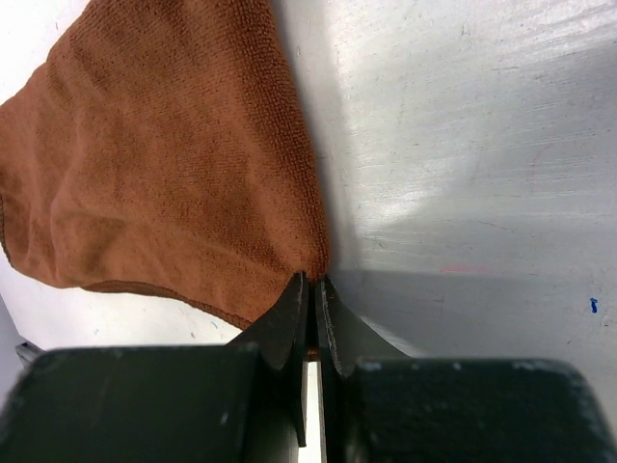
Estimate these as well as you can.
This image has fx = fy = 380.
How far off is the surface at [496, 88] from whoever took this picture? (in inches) 3.7 in, roughly.
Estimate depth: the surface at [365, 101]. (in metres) That's 0.116 m.
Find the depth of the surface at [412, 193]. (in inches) Close to 4.6 in.
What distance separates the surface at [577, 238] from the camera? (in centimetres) It's about 9.3 cm away.
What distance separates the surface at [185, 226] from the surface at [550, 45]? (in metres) Just about 0.149 m.
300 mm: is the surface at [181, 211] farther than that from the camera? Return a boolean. False
